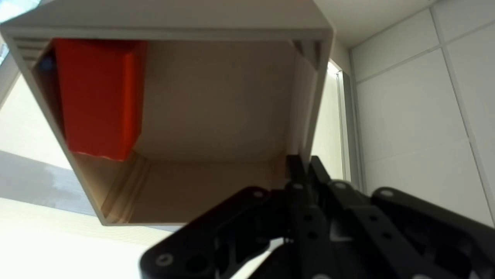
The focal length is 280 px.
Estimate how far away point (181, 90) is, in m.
0.200
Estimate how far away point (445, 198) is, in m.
1.304
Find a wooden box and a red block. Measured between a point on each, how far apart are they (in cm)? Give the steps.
Wooden box: pixel (239, 50), depth ≈ 18.6 cm
Red block: pixel (98, 121), depth ≈ 14.6 cm
Offset across the image ≈ 8.6 cm
Depth offset = 18.6 - 14.6 = 4.0 cm
Distance = √(offset across the image² + depth offset²) = √(8.6² + 4.0²) = 9.5 cm
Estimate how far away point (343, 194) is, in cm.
12.0
